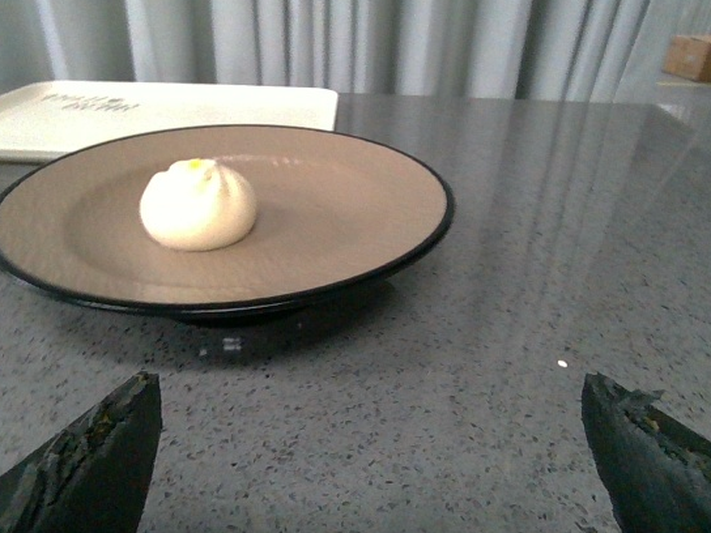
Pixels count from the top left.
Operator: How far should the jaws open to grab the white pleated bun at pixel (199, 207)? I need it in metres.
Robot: 0.058
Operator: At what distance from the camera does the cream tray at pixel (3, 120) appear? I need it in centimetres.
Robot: 54.8
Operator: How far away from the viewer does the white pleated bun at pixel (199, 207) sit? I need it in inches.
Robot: 9.6
